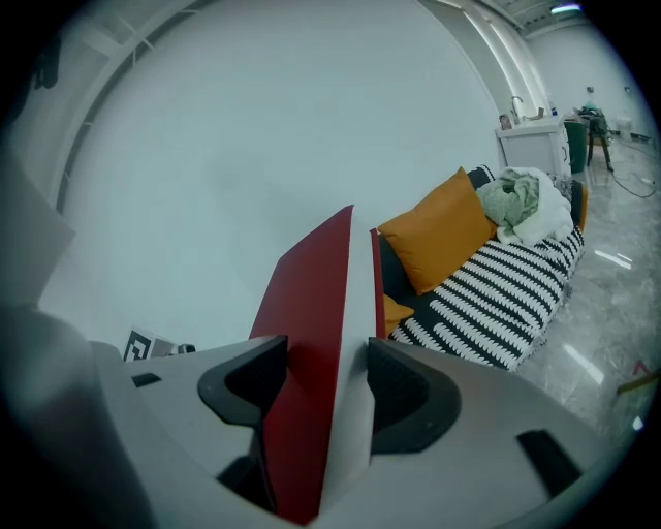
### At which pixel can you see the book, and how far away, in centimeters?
310,352, 8.7 cm

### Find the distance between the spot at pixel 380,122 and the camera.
56.7 cm

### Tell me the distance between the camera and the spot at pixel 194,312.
73.7 cm

